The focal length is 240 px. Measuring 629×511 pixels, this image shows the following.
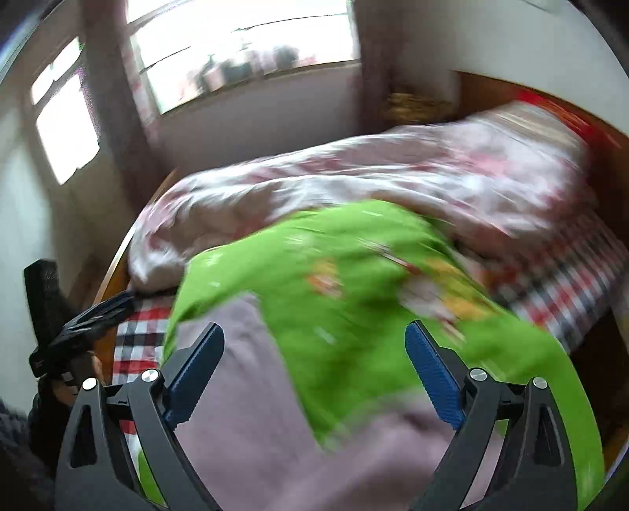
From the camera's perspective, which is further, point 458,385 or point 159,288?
point 159,288

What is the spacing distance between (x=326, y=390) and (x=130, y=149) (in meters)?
1.859

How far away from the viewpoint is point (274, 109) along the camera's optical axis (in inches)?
59.98

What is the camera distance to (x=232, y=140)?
5.187 feet

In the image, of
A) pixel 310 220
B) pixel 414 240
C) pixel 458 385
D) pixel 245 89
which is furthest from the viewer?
pixel 245 89

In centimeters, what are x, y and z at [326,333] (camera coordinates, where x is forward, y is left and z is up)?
(25.4, -1.2, -7.9)

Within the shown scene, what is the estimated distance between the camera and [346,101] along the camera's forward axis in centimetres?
159.0

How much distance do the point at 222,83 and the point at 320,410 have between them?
78.66 inches

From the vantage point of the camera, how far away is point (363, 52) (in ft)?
4.090

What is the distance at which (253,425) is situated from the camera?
188mm

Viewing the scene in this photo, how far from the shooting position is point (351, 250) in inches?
12.91

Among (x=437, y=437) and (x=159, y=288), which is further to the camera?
(x=159, y=288)

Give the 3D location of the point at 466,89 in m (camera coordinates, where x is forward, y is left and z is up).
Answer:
(1.091, -1.008, 1.135)

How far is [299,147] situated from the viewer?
1.741 meters

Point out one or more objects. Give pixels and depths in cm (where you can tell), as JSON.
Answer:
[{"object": "bright window", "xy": [243, 40]}, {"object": "pants", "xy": [243, 393], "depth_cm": 21.2}, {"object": "green blanket", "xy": [334, 276], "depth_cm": 30.3}]

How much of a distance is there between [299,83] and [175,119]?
951 mm

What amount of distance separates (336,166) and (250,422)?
828 millimetres

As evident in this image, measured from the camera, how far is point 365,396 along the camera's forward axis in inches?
8.09
